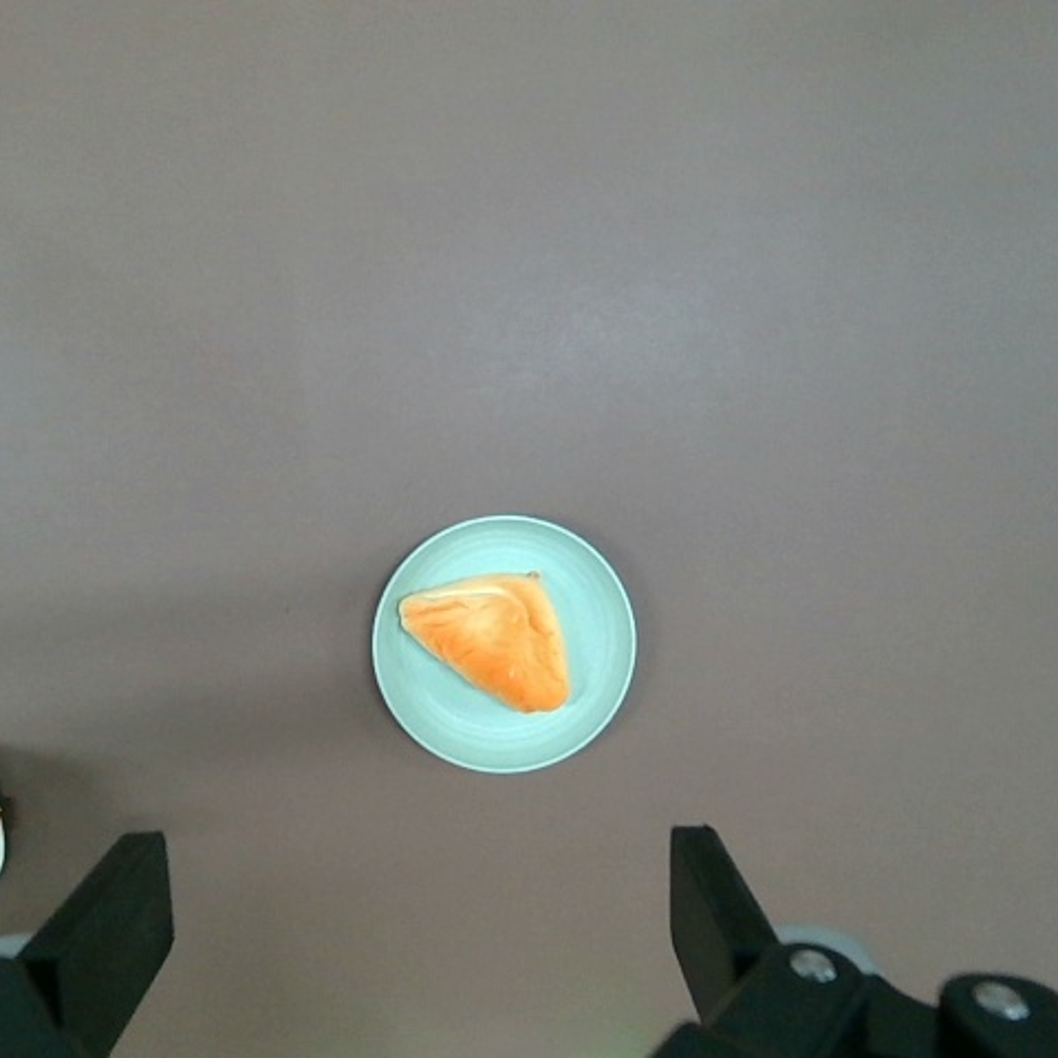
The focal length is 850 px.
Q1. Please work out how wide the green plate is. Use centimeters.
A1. 20 cm

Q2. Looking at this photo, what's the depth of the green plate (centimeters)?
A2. Roughly 66 cm.

